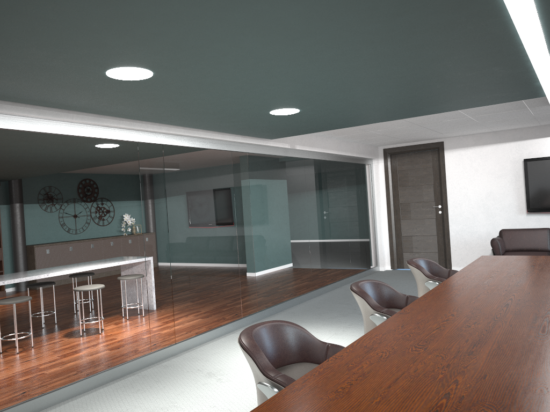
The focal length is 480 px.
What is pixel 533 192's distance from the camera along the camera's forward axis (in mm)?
7059

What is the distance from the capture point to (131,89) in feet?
9.53

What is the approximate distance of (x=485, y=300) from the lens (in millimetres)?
2467

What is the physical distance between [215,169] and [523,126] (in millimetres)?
4840

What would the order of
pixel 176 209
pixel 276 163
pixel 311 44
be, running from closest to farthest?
1. pixel 311 44
2. pixel 176 209
3. pixel 276 163

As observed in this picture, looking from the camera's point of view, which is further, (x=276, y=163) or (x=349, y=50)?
(x=276, y=163)

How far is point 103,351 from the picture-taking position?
14.7 ft

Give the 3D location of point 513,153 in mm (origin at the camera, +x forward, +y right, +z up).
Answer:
(7277, 3647, 808)

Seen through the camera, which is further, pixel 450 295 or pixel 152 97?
pixel 152 97

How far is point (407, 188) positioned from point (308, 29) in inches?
257

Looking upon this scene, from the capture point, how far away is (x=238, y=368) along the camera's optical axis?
3.76 m

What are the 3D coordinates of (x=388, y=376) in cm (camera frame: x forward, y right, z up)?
(150, 36, -54)

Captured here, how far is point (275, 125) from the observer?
4.54m

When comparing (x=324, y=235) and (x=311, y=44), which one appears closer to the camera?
(x=311, y=44)

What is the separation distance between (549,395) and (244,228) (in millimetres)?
4065

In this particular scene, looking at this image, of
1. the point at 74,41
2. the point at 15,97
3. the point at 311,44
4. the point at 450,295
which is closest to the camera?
the point at 74,41

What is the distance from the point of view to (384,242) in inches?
333

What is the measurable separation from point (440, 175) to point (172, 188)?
5.12 m

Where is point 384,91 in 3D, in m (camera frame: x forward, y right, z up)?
(3.41, 0.78, 0.82)

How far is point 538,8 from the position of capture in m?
2.03

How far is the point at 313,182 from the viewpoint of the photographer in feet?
21.5

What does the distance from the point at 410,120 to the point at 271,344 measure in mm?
4406

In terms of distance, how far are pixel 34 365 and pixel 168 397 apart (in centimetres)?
169
